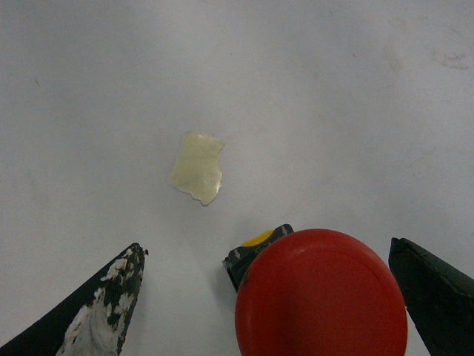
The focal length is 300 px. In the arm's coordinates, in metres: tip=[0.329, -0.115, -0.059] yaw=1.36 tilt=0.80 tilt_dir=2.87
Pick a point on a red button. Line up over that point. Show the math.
Red button: at (322, 296)
Going straight down, the gripper lands at: (269, 250)
Offset right in the image ≈ 0.007 m
Offset up in the image ≈ -0.012 m
Image right, in the arm's axes = (cos(yaw), sin(yaw)) = (cos(1.36), sin(1.36)) = (0.209, 0.978)
Image up, in the arm's axes = (-sin(yaw), cos(yaw)) = (-0.978, 0.209)
Move = offset right × image right + offset up × image up = 0.007 × (0.209, 0.978) + (-0.012) × (-0.978, 0.209) = (0.013, 0.004) m
Goal = tip + move = (0.329, -0.115) + (0.013, 0.004) = (0.342, -0.111) m
Distance to move = √(0.013² + 0.004²) = 0.014 m
Lined up before moving (within 0.02 m)? 0.014 < 0.02, so yes
